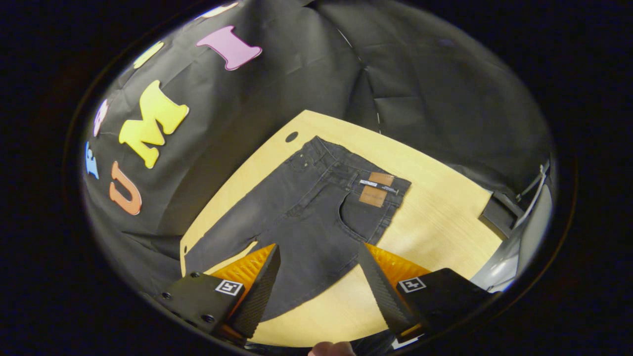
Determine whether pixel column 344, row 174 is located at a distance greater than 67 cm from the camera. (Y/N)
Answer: N
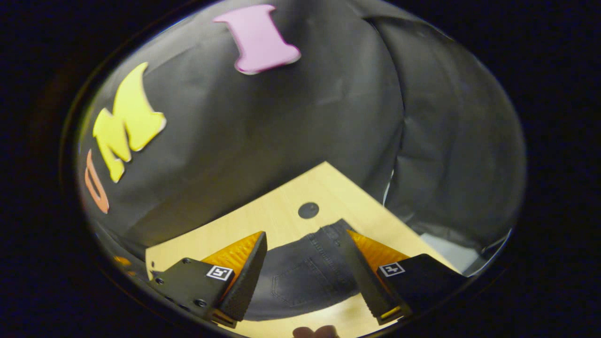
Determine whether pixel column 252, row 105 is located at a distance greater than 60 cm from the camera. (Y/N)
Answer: N
